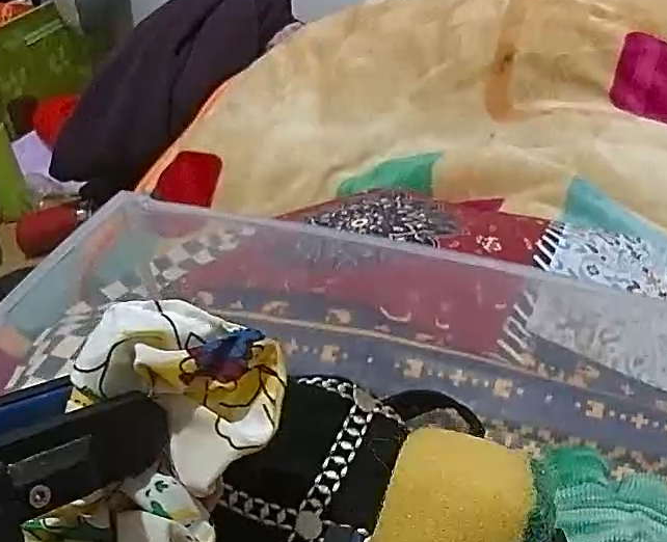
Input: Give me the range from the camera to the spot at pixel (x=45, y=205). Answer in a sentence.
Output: The spot at pixel (x=45, y=205) appears at a camera distance of 37.7 in.
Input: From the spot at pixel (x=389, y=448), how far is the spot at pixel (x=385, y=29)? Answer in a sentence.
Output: The distance of the spot at pixel (x=389, y=448) from the spot at pixel (x=385, y=29) is about 21.9 in.
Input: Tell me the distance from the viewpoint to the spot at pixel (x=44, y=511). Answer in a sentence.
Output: By my estimate, the spot at pixel (x=44, y=511) is 4.5 in from the camera.
